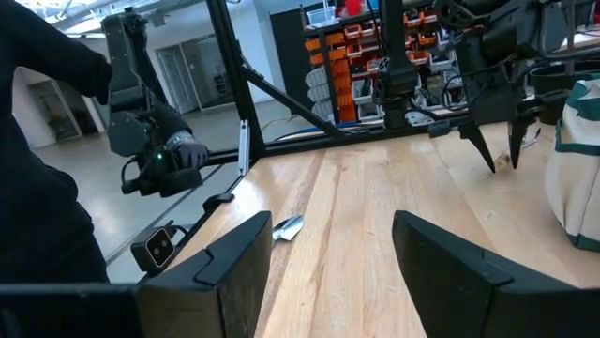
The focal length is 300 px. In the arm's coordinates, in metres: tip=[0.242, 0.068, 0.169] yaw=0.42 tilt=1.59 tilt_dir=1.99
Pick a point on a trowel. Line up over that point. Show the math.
Trowel: pixel (286, 229)
Going straight down, the gripper lands: below the picture
Gap right in the picture ≈ -0.076 m
Gap up in the picture ≈ 0.299 m
Picture right, in the arm's axes = (cos(yaw), sin(yaw)) = (cos(0.42), sin(0.42)) = (0.913, 0.408)
Picture up, in the arm's axes = (-sin(yaw), cos(yaw)) = (-0.408, 0.913)
Move = gap right · picture right + gap up · picture up = -0.076 · (0.913, 0.408) + 0.299 · (-0.408, 0.913) = (-0.191, 0.242) m
Goal = tip + move = (0.242, 0.068) + (-0.191, 0.242) = (0.051, 0.310) m
Distance to move = √((-0.191)² + 0.242²) = 0.308 m
Lined up already (within 0.02 m)? 0.308 ≥ 0.02, so no
